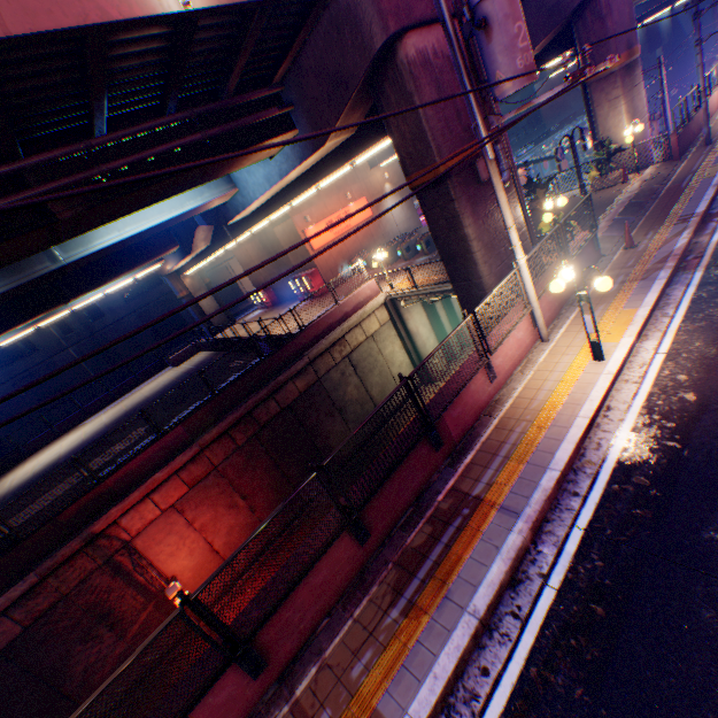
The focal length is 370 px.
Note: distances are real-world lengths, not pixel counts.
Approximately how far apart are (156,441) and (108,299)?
111 feet

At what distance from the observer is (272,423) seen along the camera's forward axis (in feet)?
54.7

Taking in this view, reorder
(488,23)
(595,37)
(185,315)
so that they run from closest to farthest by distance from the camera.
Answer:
(488,23) → (595,37) → (185,315)

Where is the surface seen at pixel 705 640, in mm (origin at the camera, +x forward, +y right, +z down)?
(3963, 3747, 3043)

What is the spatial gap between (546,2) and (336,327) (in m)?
17.2

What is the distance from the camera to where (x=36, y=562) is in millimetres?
11917

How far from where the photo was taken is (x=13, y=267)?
11.7 m

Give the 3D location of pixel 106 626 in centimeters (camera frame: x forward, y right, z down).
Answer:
(1299, -902, 956)

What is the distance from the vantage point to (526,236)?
12.3 meters

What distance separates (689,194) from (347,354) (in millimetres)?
14835

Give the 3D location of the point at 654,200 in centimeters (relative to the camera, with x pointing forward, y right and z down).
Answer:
(1435, 1144, -613)

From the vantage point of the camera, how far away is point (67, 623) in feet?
40.4

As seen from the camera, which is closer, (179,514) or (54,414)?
(179,514)

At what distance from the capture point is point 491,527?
5968mm

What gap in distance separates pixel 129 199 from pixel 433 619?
11.1 metres

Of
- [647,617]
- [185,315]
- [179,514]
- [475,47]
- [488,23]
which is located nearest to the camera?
[647,617]

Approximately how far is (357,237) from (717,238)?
22.4 meters

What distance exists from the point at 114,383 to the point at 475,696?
154ft

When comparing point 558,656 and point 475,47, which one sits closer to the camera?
point 558,656

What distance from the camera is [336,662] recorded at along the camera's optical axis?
17.4ft

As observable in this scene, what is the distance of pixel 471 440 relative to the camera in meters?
7.82

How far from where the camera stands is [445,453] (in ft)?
25.2

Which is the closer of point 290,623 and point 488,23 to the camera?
point 290,623
